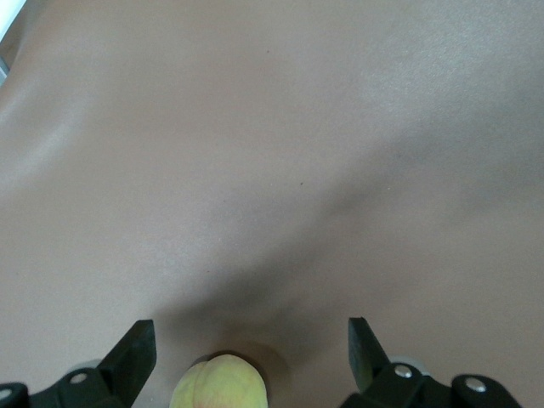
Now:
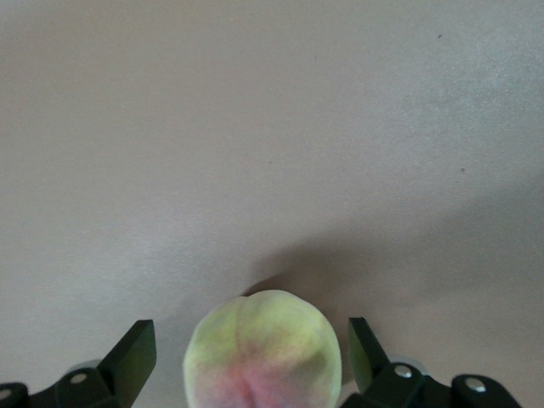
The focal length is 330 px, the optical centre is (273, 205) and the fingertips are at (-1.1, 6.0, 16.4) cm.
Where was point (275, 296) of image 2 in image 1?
[219, 365]
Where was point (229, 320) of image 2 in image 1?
[189, 388]
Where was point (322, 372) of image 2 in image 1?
out of view
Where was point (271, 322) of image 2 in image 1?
[212, 390]
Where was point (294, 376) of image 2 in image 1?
out of view
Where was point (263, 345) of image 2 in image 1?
[207, 406]
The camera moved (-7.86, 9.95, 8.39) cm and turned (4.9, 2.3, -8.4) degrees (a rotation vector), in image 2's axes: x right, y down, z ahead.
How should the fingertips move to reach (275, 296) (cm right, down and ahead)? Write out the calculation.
In image 1: (219, 365)
Lens distortion: small
Corrected for the turn = (219, 365) rotated by (-4.9, -2.3, 8.4) degrees = (176, 392)
Parallax in x = 176 − 275 = -99 px
Pixels from centre = 176 − 273 = -97 px
Depth = (focal length × move right − pixels from centre × move ahead) / parallax = (330 × (-7.86) − (-97) × 8.39) / (-99) = (-2593.8 − (-813.83)) / (-99) = -1779.97 / (-99) = 18.0 cm
Right of the camera = (x − centre x) × depth / focal length = (275 − 273) × 18.0 / 330 = 0.1 cm
Down from the camera = (y − centre y) × depth / focal length = (296 − 205) × 18.0 / 330 = 5.0 cm
Offset = (right, down, depth) − fingertips = (0.1, 5.0, 18.0) − (-1.1, 6.0, 16.4) = (1.2, -1.0, 1.6) cm
Would closing now pinch that exact spot? no
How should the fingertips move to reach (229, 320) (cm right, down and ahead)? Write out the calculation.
In image 1: (189, 388)
Lens distortion: small
Corrected for the turn = (189, 388) rotated by (-4.9, -2.3, 8.4) degrees = (140, 413)
Parallax in y = 413 − 320 = 93 px
Pixels from centre = 413 − 205 = 208 px
Depth = (focal length × move down − pixels from centre × move ahead) / parallax = (330 × 9.95 − 208 × 8.39) / 93 = (3283.5 − 1745.12) / 93 = 1538.38 / 93 = 16.5 cm
Right of the camera = (x − centre x) × depth / focal length = (229 − 273) × 16.5 / 330 = -2.2 cm
Down from the camera = (y − centre y) × depth / focal length = (320 − 205) × 16.5 / 330 = 5.8 cm
Offset = (right, down, depth) − fingertips = (-2.2, 5.8, 16.5) − (-1.1, 6.0, 16.4) = (-1.1, -0.2, 0.1) cm
Would closing now pinch that exact spot? yes
